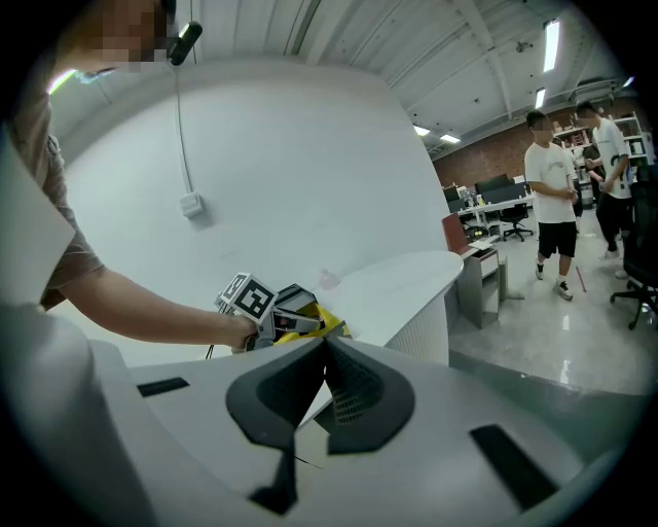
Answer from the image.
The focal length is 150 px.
The estimated depth of pixel (411, 360) from the camera is 68 mm.
The estimated depth of pixel (445, 259) from the camera is 460 mm.
The estimated depth of pixel (396, 190) from the camera is 1020 mm.
The estimated depth of pixel (243, 287) from the camera is 235 mm.
The estimated depth of pixel (459, 258) from the camera is 425 mm.
The estimated depth of pixel (415, 303) from the camera is 334 mm.
Looking through the camera, pixel (431, 244) is about 1179 mm away.
